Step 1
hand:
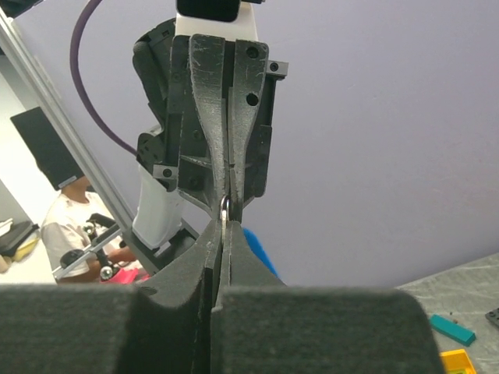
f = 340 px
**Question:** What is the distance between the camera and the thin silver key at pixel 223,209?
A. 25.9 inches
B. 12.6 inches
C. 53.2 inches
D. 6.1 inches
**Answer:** D

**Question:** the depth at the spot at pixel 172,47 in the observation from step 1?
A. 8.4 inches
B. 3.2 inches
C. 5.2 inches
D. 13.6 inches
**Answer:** A

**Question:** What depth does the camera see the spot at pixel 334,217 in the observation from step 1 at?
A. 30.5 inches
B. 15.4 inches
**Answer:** A

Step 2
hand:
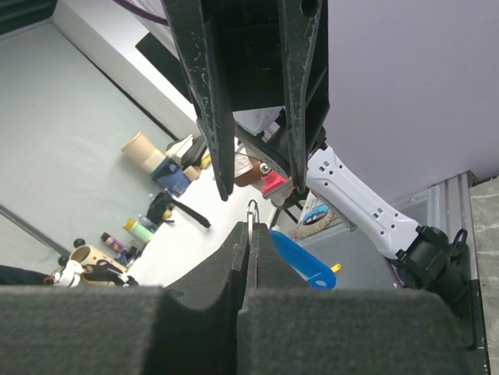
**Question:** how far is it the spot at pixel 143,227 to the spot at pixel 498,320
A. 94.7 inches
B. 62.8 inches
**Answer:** A

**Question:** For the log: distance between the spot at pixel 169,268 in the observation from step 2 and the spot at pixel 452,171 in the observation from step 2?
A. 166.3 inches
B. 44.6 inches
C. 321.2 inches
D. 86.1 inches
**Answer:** D

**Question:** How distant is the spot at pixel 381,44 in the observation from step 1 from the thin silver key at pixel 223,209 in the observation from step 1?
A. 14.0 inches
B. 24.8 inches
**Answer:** B

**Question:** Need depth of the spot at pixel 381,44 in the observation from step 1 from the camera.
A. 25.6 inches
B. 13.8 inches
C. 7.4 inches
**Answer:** A

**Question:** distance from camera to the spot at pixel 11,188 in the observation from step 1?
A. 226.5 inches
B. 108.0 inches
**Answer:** B

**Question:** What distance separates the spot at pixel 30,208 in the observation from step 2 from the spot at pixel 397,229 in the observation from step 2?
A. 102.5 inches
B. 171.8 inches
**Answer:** A

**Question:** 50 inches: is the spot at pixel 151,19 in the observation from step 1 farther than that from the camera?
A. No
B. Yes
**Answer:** A

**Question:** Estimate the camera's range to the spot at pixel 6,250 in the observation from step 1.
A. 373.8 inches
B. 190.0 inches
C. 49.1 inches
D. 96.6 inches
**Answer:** D

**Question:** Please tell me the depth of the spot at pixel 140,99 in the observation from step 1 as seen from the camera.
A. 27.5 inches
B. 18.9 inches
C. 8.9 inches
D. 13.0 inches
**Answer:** A

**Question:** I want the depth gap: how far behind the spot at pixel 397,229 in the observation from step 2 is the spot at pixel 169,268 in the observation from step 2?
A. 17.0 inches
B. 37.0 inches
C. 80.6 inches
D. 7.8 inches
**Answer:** C

